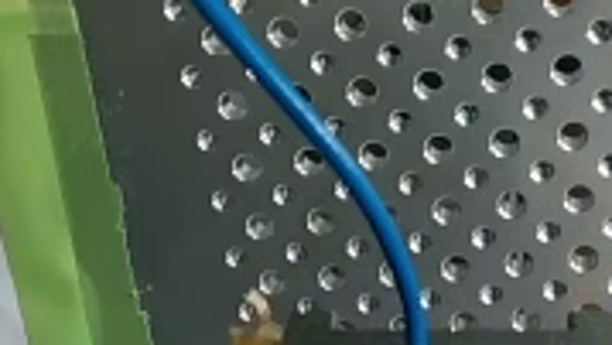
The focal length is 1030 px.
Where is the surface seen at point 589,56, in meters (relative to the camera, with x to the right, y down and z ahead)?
(0.080, -0.033, 0.286)

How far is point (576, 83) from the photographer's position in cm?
29.0

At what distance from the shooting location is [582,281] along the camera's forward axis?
311 millimetres

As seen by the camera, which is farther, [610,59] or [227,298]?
[227,298]

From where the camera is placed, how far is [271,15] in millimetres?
302

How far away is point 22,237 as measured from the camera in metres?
0.348

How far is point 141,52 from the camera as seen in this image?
315 millimetres

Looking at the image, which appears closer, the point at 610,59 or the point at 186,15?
the point at 610,59

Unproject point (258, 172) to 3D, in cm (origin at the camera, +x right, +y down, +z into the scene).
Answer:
(-1.5, 0.0, 32.4)

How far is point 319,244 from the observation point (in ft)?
1.069

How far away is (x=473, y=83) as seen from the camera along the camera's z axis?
296 millimetres

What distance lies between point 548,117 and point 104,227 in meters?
0.146

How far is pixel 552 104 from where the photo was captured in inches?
11.55

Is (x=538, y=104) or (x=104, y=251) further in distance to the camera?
(x=104, y=251)

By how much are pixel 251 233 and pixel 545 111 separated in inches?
3.98

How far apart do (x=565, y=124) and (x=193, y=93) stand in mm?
112

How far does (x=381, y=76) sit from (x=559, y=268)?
8.1cm

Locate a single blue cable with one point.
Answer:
(264, 76)
